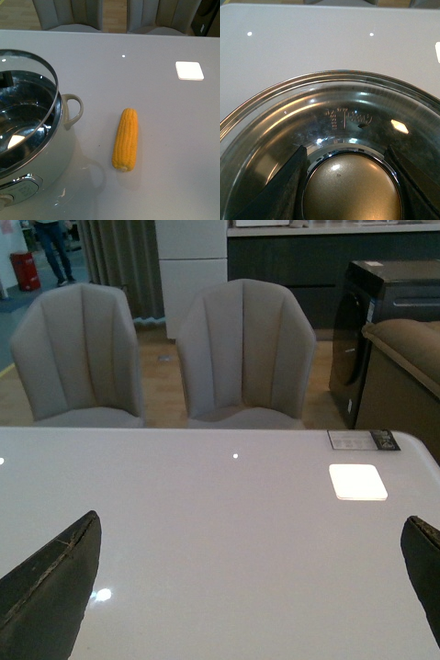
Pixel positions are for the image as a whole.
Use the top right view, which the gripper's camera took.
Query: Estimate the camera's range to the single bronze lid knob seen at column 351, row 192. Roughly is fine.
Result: 3 inches
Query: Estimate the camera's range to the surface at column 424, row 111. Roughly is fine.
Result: 7 inches
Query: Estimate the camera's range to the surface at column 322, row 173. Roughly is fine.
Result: 3 inches
